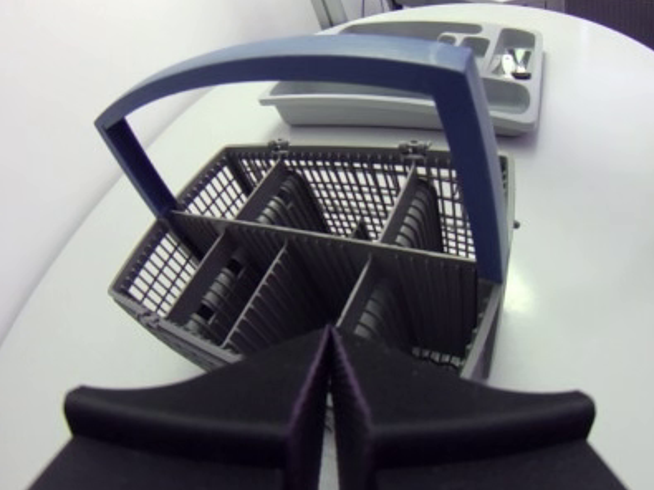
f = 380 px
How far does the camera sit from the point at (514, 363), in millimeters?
Somewhere near 222 mm.
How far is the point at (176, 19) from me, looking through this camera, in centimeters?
Roughly 69.6 cm.
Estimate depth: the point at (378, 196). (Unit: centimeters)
Around 24.9 cm.
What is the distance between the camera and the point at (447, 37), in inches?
Looks like 18.9 in.
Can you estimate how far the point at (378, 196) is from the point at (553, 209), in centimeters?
Around 16.9 cm.
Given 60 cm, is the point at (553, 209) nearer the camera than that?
Yes
